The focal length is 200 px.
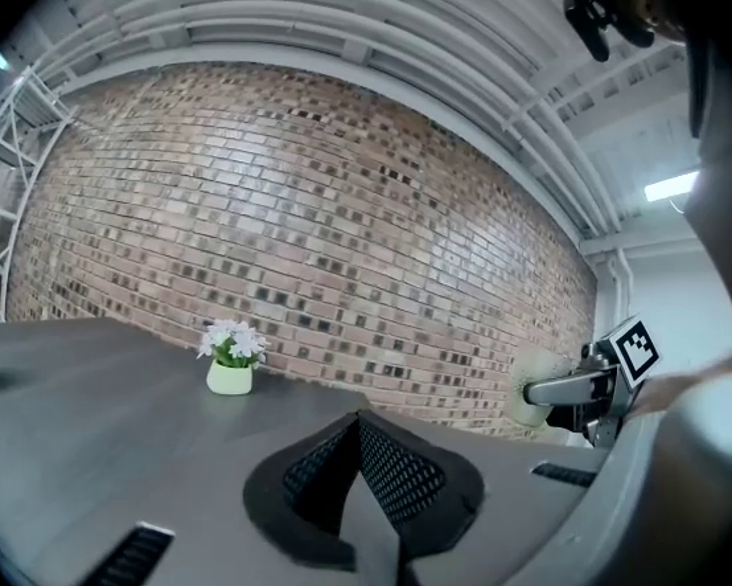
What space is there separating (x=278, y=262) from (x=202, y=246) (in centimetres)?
32.1

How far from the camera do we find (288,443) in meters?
0.336

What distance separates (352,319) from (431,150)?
3.470 ft

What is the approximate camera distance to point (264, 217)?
2.397 ft

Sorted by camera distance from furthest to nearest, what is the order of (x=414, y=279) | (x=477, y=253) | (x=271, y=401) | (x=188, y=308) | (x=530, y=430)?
(x=530, y=430), (x=477, y=253), (x=414, y=279), (x=188, y=308), (x=271, y=401)

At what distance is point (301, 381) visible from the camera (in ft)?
2.371

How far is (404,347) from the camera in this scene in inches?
34.16

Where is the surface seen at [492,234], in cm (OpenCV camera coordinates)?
(76.8, -36.3, 109.2)

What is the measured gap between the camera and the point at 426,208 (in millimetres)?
955

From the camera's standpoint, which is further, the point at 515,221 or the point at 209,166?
the point at 515,221

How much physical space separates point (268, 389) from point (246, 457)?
0.323 meters

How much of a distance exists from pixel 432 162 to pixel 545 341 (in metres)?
1.533

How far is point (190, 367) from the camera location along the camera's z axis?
1.584ft

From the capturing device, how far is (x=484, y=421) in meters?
1.005

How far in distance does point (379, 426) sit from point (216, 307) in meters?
0.814

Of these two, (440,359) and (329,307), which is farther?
(440,359)

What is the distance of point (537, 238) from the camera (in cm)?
127.0

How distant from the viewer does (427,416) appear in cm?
88.3

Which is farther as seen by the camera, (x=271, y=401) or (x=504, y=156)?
(x=504, y=156)

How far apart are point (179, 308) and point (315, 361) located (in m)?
0.592

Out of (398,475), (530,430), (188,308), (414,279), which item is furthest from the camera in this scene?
(530,430)

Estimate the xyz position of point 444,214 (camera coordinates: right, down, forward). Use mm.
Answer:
(413, -414, 987)

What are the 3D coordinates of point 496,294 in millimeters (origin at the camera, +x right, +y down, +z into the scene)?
(769, -1, 1067)
